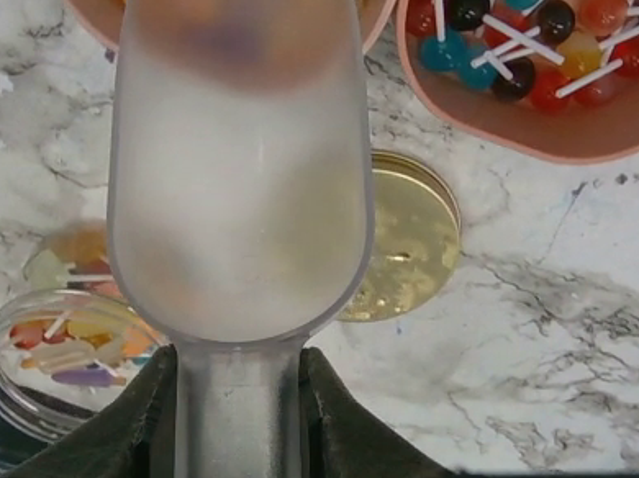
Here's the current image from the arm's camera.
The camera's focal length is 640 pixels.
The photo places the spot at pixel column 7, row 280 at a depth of 301 mm.
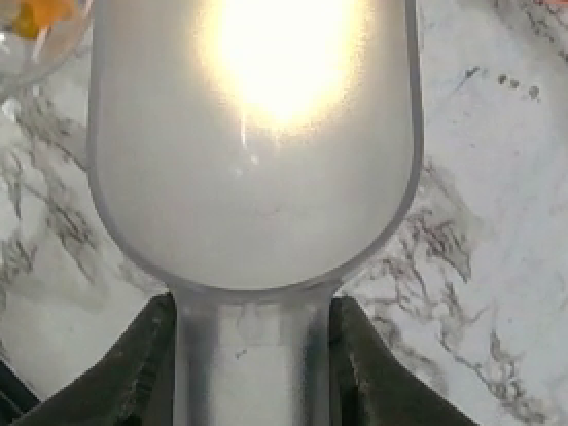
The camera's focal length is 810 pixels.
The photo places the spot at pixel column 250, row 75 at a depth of 129 mm.
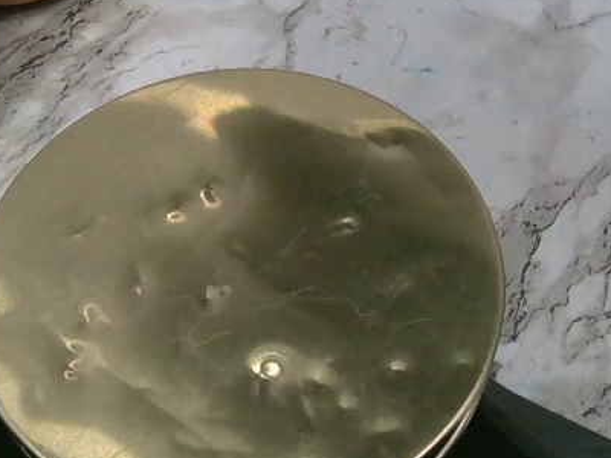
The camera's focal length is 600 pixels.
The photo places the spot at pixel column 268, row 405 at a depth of 79 mm.
